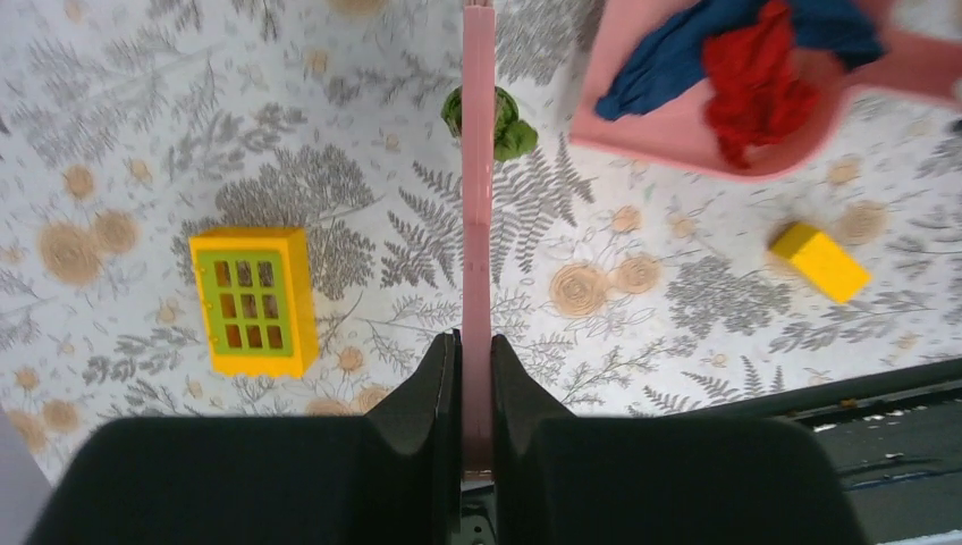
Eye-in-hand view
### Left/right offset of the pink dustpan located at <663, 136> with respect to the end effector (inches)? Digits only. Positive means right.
+4

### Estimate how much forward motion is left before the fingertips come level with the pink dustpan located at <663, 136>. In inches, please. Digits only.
6

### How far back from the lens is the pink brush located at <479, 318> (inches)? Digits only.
5

